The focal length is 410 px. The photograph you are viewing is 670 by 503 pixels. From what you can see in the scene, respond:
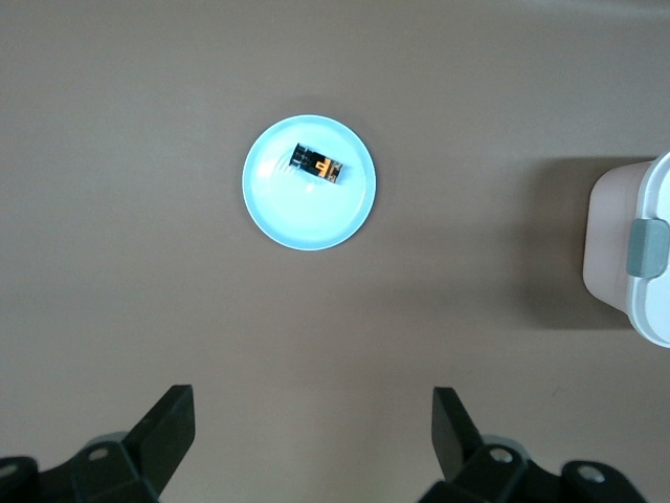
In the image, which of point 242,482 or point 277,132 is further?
point 242,482

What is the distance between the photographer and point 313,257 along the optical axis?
0.60 m

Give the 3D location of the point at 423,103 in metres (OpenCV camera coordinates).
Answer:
(0.119, -0.214, 0.566)

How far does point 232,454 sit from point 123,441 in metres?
0.60

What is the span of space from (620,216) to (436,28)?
1.129ft

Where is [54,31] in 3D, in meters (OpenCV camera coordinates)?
(-0.383, -0.302, 0.544)

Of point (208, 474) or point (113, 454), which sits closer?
point (113, 454)

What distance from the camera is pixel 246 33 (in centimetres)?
54.8

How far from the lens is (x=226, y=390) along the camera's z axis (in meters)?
0.63

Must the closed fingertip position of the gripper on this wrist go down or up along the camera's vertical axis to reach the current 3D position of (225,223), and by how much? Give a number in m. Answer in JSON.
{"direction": "up", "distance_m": 0.109}

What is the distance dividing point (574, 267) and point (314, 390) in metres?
0.44

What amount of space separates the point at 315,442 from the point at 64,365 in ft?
1.33

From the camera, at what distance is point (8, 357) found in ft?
2.02

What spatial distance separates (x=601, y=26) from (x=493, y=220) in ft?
0.98

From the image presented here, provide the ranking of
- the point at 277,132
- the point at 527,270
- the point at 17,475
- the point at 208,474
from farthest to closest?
the point at 208,474 → the point at 527,270 → the point at 277,132 → the point at 17,475

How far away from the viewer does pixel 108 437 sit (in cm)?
63.8

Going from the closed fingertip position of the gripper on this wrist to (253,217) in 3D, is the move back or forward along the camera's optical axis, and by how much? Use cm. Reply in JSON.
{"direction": "forward", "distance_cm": 40.5}

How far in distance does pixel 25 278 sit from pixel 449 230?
63.0 centimetres

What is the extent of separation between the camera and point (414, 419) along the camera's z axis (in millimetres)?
641

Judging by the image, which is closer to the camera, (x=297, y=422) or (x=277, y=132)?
(x=277, y=132)

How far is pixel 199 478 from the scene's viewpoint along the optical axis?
0.65m

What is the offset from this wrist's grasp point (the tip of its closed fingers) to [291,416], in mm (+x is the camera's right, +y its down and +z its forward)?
(-63, 190, 472)

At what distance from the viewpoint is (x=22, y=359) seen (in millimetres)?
615

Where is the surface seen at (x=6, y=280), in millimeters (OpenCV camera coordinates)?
(-491, 36, 596)

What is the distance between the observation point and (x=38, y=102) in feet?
1.83

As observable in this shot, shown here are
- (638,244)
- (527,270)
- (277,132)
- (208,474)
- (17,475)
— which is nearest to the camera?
(17,475)

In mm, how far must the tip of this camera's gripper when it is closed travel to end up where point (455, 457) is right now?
63
